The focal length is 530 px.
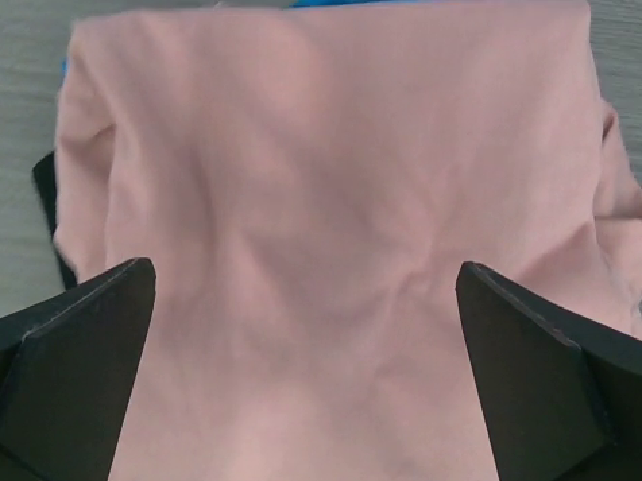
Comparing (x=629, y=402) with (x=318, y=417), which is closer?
(x=629, y=402)

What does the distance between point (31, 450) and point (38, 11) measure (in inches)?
10.12

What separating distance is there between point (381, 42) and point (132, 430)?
0.641 ft

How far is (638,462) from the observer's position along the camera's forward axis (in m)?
0.070

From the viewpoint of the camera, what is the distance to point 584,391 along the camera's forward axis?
0.083 meters

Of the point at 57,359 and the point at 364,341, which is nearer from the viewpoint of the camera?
the point at 57,359

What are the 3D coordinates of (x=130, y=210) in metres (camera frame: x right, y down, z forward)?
(-0.077, -0.012, 0.212)

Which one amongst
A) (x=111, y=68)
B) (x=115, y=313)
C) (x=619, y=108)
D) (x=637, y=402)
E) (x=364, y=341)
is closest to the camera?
(x=637, y=402)

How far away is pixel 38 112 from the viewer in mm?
269

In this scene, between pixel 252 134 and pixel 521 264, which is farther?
pixel 521 264

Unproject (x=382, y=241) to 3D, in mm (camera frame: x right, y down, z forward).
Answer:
(27, 0, 235)

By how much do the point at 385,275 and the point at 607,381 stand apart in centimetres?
16.0

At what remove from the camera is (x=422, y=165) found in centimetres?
23.7

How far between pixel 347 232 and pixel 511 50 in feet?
0.368

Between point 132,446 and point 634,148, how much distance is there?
29.9 centimetres

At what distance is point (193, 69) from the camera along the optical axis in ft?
0.712

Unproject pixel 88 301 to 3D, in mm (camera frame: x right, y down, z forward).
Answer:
(-48, 12, 108)

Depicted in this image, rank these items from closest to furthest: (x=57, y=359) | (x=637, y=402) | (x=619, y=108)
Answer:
(x=637, y=402), (x=57, y=359), (x=619, y=108)

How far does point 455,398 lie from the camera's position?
0.785ft

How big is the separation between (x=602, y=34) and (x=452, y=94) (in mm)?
126

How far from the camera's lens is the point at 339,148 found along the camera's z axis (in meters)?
0.231

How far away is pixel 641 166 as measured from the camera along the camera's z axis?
0.298 m

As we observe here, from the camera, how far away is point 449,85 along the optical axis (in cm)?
23.6
